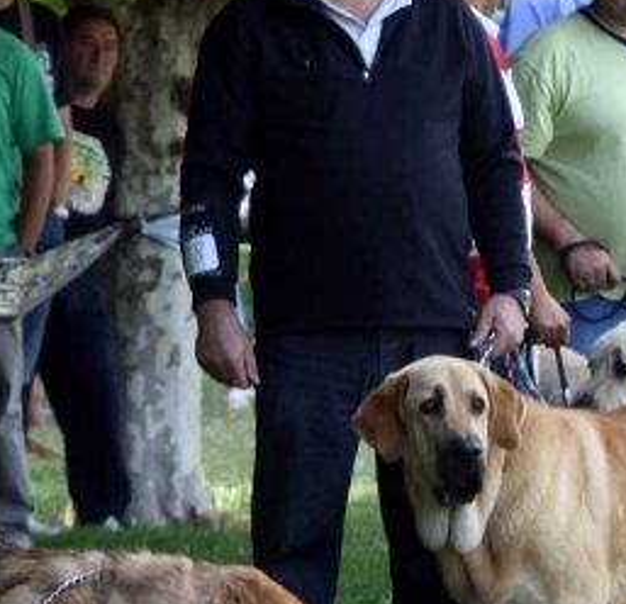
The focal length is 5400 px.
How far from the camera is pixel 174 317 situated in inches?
1068

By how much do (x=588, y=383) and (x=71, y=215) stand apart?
29.7 ft

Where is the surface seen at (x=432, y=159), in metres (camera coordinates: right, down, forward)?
(0.32, -0.38, 14.35)

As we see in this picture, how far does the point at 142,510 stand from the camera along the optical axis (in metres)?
27.1

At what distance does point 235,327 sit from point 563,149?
10.6ft

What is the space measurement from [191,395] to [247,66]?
514 inches

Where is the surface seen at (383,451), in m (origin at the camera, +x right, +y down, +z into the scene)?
(0.18, 0.38, 13.85)

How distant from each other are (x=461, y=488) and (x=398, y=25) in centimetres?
145

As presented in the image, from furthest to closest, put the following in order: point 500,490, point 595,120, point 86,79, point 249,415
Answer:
point 249,415 → point 86,79 → point 595,120 → point 500,490

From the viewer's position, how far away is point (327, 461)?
14624mm

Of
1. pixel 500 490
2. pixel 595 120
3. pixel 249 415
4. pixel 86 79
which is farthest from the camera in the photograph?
pixel 249 415

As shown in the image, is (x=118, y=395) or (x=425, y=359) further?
(x=118, y=395)

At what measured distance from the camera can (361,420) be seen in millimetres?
13874

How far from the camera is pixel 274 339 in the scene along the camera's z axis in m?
14.6

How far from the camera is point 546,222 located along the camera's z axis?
17.2m

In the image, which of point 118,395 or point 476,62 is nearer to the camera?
point 476,62

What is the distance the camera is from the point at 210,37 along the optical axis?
14592 mm

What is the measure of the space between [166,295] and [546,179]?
9.52 m

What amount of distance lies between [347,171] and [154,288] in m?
12.8

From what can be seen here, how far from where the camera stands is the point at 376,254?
14.3 metres

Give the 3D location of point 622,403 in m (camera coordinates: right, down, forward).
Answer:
(0.97, 0.32, 16.99)

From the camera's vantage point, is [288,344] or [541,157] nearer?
[288,344]

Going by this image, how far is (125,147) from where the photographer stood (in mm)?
26795
